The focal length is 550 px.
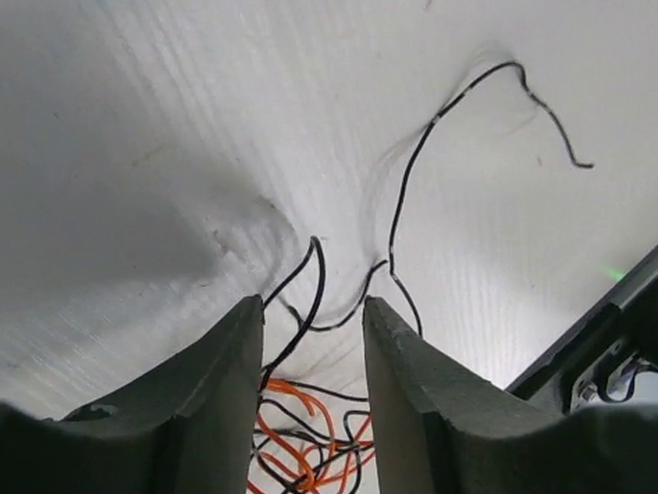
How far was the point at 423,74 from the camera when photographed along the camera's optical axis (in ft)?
0.527

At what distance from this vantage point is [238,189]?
0.465 feet

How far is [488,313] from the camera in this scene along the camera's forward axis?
0.887 ft

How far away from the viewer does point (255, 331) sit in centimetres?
13.6

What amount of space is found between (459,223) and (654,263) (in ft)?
0.822

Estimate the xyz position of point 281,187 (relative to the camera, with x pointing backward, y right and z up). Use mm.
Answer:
(-150, -13, 16)

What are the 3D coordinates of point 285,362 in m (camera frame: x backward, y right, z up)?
(-0.192, -0.015, -0.041)

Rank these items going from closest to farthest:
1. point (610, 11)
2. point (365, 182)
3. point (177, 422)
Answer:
point (177, 422)
point (365, 182)
point (610, 11)

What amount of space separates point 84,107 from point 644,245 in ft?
1.184

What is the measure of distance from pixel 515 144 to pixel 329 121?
0.093 m

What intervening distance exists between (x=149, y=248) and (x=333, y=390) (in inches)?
4.45

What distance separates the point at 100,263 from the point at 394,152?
92 millimetres

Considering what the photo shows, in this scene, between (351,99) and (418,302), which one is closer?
(351,99)

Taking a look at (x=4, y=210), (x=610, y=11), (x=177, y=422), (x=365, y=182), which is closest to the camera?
(x=177, y=422)

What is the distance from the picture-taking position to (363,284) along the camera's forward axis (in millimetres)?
196

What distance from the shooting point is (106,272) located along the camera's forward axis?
131 millimetres

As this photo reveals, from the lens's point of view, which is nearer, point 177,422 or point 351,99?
point 177,422

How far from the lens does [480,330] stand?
27.4 centimetres

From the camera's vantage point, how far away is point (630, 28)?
0.706 ft

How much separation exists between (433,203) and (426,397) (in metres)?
0.124

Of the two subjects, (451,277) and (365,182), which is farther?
(451,277)

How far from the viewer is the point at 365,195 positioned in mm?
172

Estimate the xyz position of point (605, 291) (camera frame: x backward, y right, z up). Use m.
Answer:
(-0.359, 0.181, -0.029)
